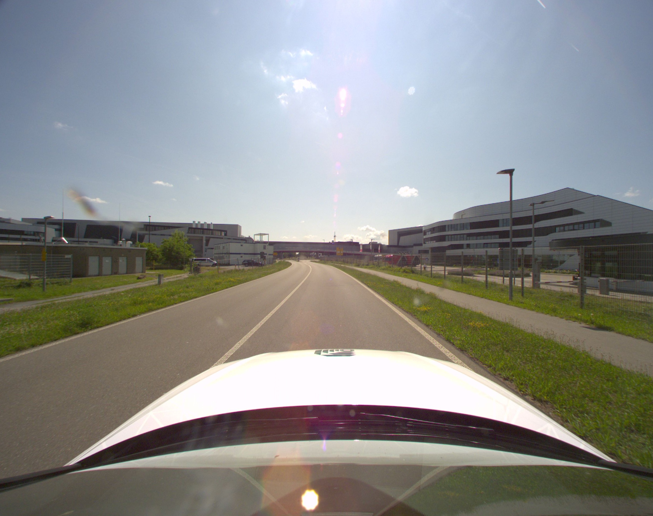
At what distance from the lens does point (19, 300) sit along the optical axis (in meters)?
13.6

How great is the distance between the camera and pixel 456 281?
54.2 feet

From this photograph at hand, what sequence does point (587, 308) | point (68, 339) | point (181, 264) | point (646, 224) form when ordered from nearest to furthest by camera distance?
point (68, 339), point (587, 308), point (181, 264), point (646, 224)

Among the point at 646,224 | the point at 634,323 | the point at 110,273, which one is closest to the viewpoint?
the point at 634,323

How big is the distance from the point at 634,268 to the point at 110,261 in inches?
1566

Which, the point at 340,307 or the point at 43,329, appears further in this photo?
the point at 340,307

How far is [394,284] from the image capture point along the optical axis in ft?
45.4

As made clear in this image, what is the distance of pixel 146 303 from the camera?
8.20 meters

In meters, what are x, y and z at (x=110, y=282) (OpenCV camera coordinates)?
(-21.10, 2.42, 23.33)

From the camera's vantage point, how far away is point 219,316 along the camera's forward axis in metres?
6.53

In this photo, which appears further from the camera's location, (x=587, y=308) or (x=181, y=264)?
(x=181, y=264)

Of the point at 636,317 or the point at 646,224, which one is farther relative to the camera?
the point at 646,224

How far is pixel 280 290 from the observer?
1178 cm

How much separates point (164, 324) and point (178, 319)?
0.50 metres

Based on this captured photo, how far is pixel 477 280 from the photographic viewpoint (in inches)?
625

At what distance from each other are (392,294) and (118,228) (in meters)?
38.5

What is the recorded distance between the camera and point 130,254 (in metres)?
30.6

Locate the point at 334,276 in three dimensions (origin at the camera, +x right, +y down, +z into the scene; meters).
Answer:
(0.29, 1.60, 19.83)

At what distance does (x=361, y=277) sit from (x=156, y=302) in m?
11.9

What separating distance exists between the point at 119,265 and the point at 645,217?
9426cm

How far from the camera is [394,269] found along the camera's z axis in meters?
28.1

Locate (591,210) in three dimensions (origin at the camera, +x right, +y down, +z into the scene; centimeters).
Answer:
(6552, -1136, 6158)

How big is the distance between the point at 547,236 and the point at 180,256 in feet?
320
